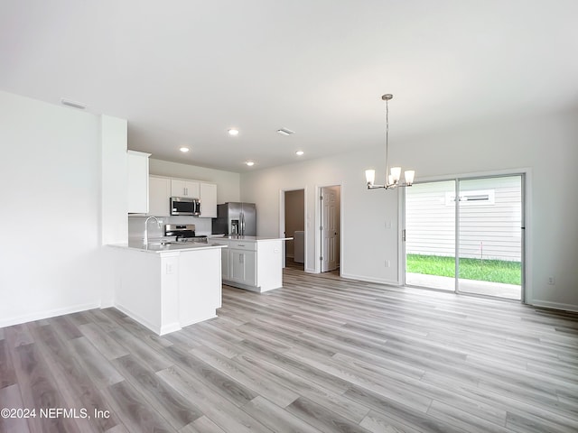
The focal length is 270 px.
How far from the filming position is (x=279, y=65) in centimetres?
257

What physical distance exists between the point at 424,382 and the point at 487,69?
289 cm

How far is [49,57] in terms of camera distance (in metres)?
2.44

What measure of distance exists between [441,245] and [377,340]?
9.10ft

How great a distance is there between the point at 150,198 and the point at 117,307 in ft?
9.17

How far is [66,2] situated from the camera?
1.83 m

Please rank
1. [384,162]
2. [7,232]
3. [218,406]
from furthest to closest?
[384,162], [7,232], [218,406]

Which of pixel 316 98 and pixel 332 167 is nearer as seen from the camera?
pixel 316 98

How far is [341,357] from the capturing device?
96.3 inches

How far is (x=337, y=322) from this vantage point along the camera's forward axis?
3311 millimetres

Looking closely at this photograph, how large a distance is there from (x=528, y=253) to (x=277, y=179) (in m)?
5.27

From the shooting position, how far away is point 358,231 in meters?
5.69

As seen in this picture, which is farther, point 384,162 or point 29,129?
point 384,162

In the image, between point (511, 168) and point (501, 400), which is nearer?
point (501, 400)

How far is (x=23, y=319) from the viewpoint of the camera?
325 cm

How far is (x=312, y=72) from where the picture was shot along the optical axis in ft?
8.86

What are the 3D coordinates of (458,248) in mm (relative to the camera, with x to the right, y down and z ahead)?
(2877, 545, 4629)

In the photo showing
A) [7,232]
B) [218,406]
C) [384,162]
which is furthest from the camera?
[384,162]

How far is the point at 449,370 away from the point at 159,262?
2.89 m

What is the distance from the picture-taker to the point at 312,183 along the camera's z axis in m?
6.55

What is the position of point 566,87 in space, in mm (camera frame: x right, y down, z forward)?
(3068, -1432, 3010)

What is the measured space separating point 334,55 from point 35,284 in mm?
4286

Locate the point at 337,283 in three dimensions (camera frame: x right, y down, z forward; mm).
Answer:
(958, 1334, 5402)
